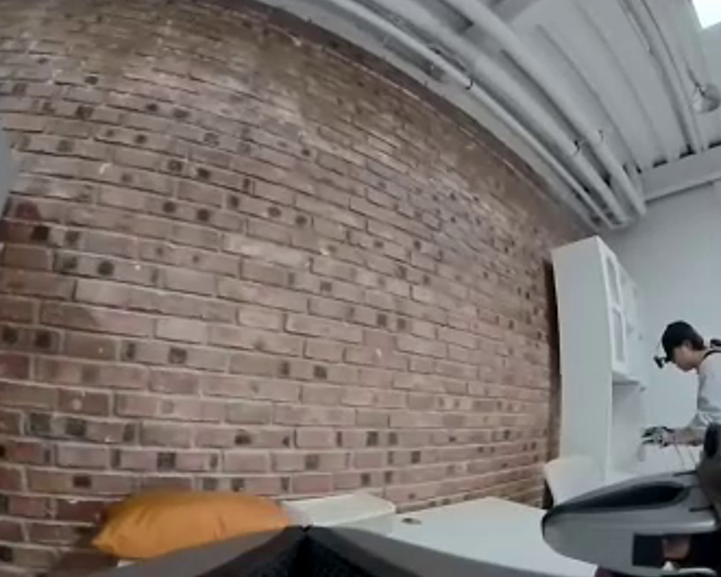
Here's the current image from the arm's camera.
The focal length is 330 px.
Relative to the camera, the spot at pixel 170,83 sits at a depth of 82 cm.
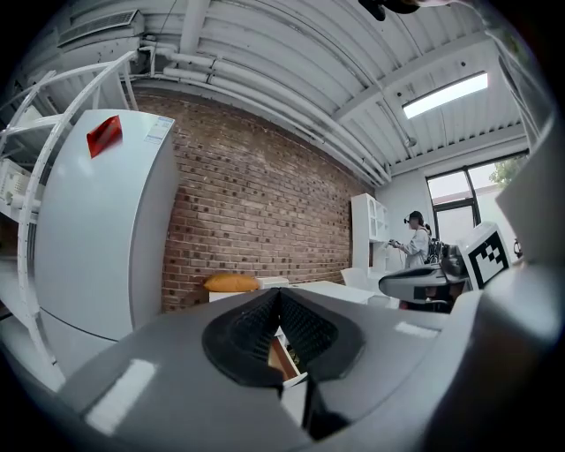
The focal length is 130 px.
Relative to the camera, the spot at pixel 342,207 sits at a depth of 191 cm.
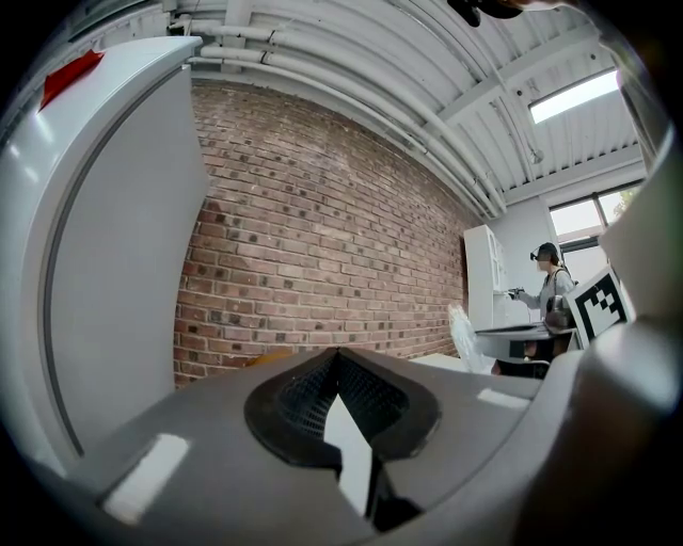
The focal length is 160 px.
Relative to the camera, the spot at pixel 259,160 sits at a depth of 69 cm.
